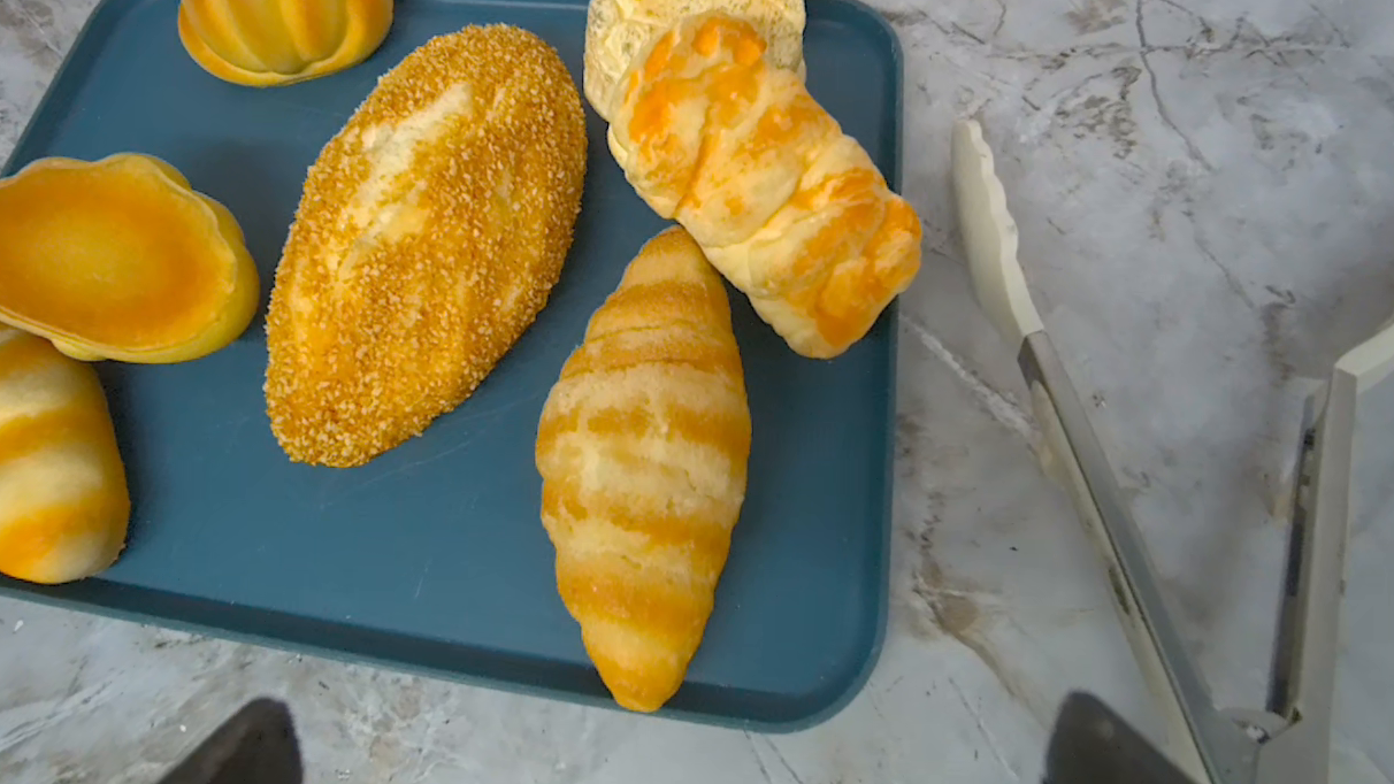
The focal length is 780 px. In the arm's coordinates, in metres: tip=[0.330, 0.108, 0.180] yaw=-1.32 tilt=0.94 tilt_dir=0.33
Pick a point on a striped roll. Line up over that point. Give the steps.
Striped roll: at (644, 461)
Spot straight below the gripper: (718, 724)
Offset right in the image ≈ -0.018 m
Offset up in the image ≈ 0.063 m
Image right, in the arm's axes = (cos(yaw), sin(yaw)) = (cos(-1.32), sin(-1.32)) = (0.248, -0.969)
Image up, in the arm's axes = (-sin(yaw), cos(yaw)) = (0.969, 0.248)
Move = offset right × image right + offset up × image up = -0.018 × (0.248, -0.969) + 0.063 × (0.969, 0.248) = (0.057, 0.033) m
Goal = tip + move = (0.330, 0.108) + (0.057, 0.033) = (0.387, 0.141) m
Distance to move = √(0.057² + 0.033²) = 0.066 m
Already lined up (within 0.02 m)? 0.066 ≥ 0.02, so no
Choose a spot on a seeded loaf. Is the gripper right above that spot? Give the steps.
Seeded loaf: at (428, 246)
Spot straight below the gripper: (718, 724)
Offset right in the image ≈ -0.085 m
Offset up in the image ≈ 0.127 m
Image right, in the arm's axes = (cos(yaw), sin(yaw)) = (cos(-1.32), sin(-1.32)) = (0.248, -0.969)
Image up, in the arm's axes = (-sin(yaw), cos(yaw)) = (0.969, 0.248)
Move = offset right × image right + offset up × image up = -0.085 × (0.248, -0.969) + 0.127 × (0.969, 0.248) = (0.102, 0.114) m
Goal = tip + move = (0.330, 0.108) + (0.102, 0.114) = (0.432, 0.222) m
Distance to move = √(0.102² + 0.114²) = 0.153 m
Lined up (within 0.02 m)? 0.153 ≥ 0.02, so no
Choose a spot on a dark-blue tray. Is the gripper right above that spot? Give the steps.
Dark-blue tray: at (422, 568)
Spot straight below the gripper: (718, 724)
Offset right in the image ≈ -0.100 m
Offset up in the image ≈ 0.045 m
Image right, in the arm's axes = (cos(yaw), sin(yaw)) = (cos(-1.32), sin(-1.32)) = (0.248, -0.969)
Image up, in the arm's axes = (-sin(yaw), cos(yaw)) = (0.969, 0.248)
Move = offset right × image right + offset up × image up = -0.100 × (0.248, -0.969) + 0.045 × (0.969, 0.248) = (0.019, 0.108) m
Goal = tip + move = (0.330, 0.108) + (0.019, 0.108) = (0.349, 0.216) m
Distance to move = √(0.019² + 0.108²) = 0.110 m
Lined up (within 0.02 m)? 0.110 ≥ 0.02, so no
